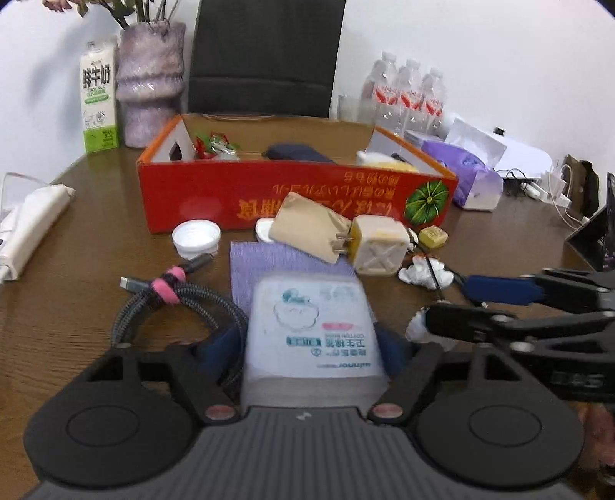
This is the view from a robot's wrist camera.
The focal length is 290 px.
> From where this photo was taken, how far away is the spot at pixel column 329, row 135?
434 millimeters.
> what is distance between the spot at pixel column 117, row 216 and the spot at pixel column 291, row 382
263 millimeters.
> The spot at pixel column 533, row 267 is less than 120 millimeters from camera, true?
Nope.
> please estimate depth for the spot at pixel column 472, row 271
262 millimeters.
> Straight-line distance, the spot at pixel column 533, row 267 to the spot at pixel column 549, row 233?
207 millimeters.
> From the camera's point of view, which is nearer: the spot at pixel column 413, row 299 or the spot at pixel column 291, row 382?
The spot at pixel column 291, row 382.
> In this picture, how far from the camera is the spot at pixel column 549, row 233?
401 millimeters.
